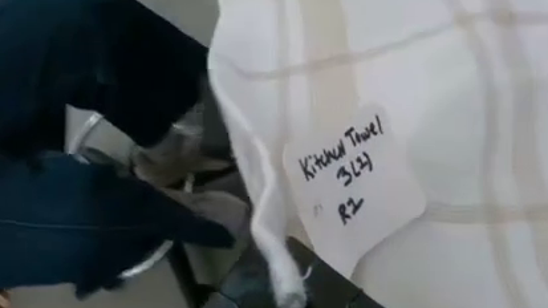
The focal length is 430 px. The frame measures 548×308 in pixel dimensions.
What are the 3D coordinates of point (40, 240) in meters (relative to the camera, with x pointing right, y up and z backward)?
(-0.270, -0.100, -0.469)

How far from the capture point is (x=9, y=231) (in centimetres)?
47.4

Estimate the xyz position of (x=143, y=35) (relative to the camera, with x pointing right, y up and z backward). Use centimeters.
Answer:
(-18.5, 16.8, -60.3)

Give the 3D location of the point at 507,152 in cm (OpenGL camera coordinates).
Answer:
(10.7, 0.1, -20.6)

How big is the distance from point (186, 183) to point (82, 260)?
0.46 m

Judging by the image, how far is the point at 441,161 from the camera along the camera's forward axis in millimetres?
209

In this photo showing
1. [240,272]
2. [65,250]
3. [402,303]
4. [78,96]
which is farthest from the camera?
[78,96]

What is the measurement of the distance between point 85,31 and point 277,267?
553mm

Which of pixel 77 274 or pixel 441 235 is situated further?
pixel 77 274

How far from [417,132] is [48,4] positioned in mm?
508

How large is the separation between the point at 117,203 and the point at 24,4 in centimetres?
28.4

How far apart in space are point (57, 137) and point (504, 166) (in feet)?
2.02

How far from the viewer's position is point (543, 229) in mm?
194

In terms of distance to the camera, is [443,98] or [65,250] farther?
[65,250]

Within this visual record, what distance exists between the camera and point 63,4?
0.53m

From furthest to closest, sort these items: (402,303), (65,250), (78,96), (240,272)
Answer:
(78,96) > (65,250) > (402,303) > (240,272)

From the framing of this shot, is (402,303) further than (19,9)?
No

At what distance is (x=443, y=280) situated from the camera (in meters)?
0.20

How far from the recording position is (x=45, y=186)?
0.49 metres

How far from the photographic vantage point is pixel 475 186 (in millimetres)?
205

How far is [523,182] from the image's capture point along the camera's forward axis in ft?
0.66

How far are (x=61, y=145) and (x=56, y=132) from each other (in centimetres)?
2.2

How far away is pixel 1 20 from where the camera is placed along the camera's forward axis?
53.5 cm
